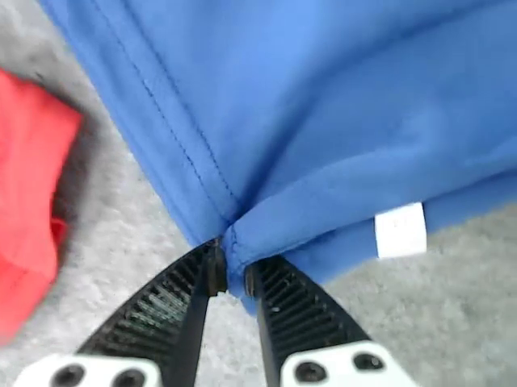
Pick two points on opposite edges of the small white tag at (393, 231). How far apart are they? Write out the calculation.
Actual span ~ 1.6 cm
Endpoints: (375, 234), (425, 227)
Span in the image = sqrt((425 - 375)**2 + (234 - 227)**2) = 50 px
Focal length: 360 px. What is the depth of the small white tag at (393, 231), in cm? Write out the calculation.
Distance from the camera = focal length * actual span / span in the image = 360 * 1.6 / 50 = 11.5 cm
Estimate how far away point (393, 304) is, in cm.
13.6
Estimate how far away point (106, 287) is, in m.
0.14
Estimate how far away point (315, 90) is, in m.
0.11
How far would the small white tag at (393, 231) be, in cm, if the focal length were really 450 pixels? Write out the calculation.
Distance from the camera = focal length * actual span / span in the image = 450 * 1.6 / 50 = 14.4 cm
